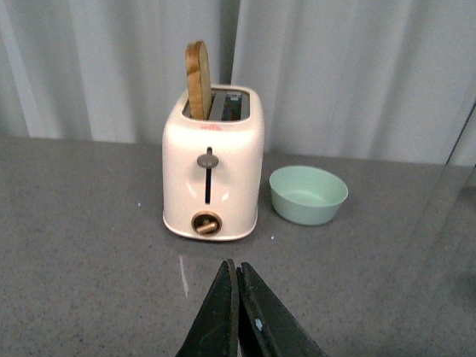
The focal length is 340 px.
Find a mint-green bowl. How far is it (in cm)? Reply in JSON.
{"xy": [308, 194], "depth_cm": 58.0}
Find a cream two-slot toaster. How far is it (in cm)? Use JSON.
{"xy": [213, 154], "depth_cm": 38.7}
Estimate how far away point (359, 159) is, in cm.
72.7
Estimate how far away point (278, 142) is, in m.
0.733
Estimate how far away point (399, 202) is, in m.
0.580
